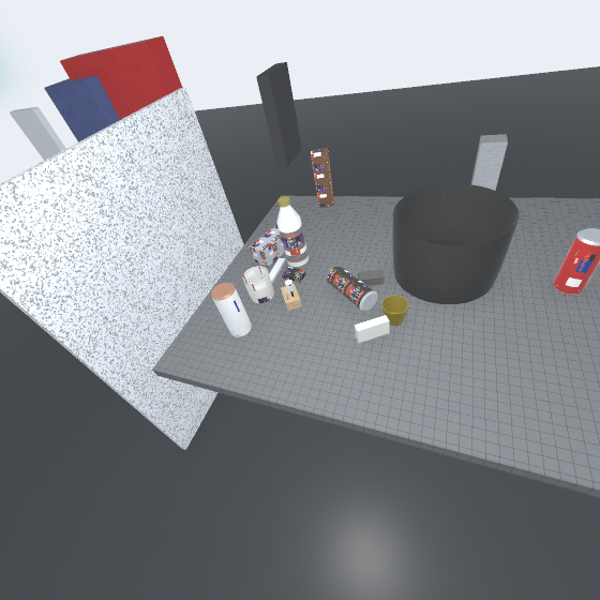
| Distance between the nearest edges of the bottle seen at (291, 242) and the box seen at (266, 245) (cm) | 2.7 cm |
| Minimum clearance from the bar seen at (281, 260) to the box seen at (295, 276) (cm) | 2.3 cm |
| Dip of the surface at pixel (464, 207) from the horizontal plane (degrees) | 89° |
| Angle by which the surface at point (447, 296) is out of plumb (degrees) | 4° |
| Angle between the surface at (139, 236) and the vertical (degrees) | 0° |
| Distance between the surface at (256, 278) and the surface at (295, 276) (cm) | 10.2 cm |
